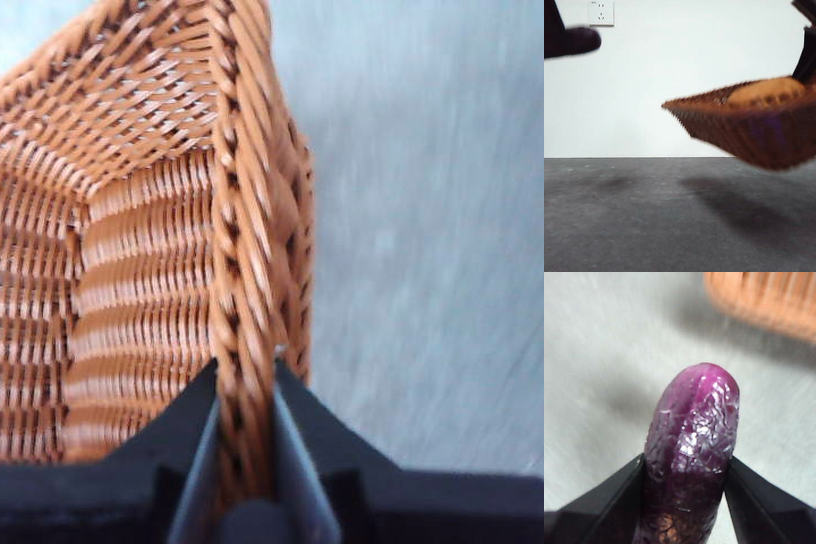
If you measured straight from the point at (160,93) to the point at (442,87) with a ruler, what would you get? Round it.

7 in

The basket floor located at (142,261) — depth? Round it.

10 in

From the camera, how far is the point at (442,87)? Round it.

12 in

